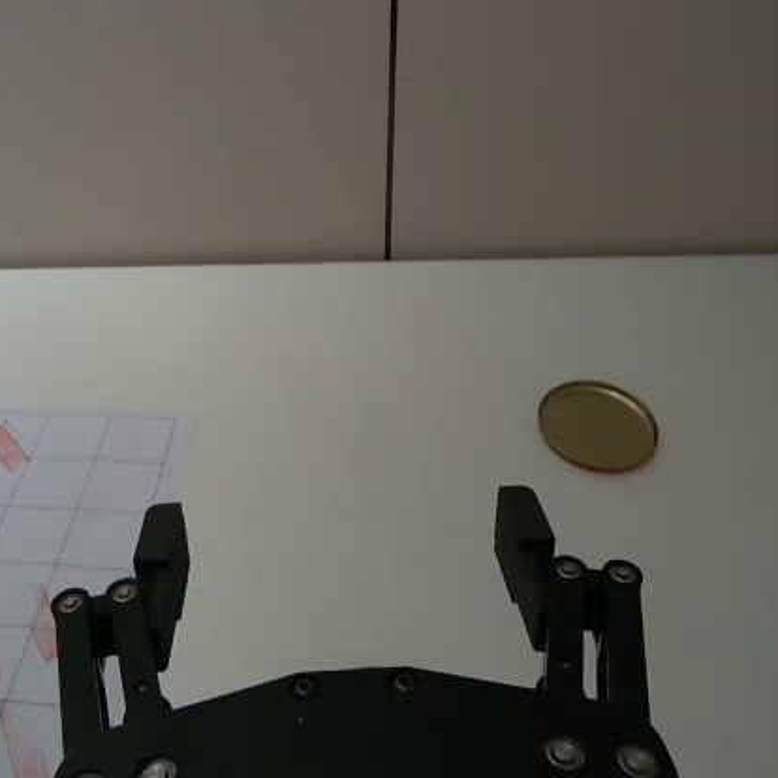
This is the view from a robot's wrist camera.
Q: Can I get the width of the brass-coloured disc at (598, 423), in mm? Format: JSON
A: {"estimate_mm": 63}
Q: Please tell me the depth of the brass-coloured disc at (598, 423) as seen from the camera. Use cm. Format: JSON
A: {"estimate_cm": 39.9}
